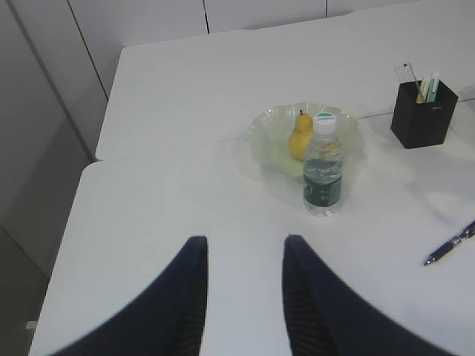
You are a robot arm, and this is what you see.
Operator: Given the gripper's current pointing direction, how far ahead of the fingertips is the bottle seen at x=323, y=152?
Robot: 39.6 centimetres.
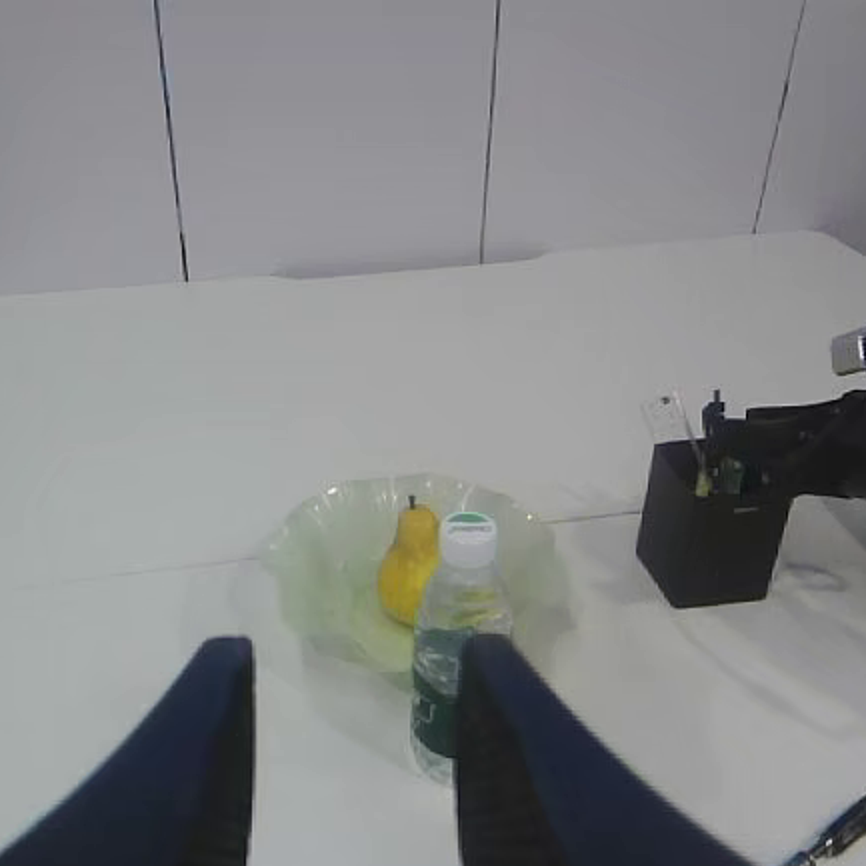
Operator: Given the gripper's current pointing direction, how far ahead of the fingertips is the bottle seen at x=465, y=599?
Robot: 37.6 centimetres.
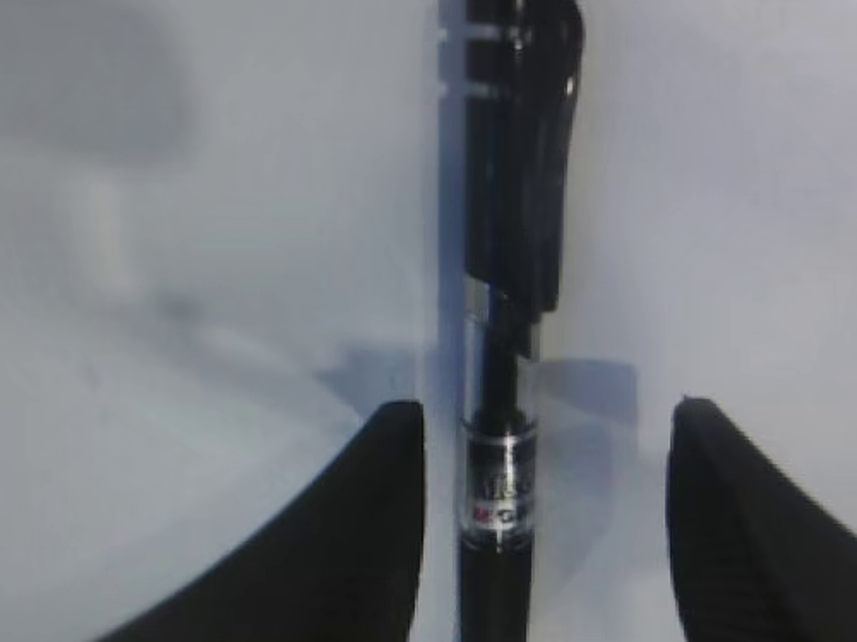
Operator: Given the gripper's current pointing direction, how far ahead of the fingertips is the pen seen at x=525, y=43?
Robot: 0.8 centimetres.
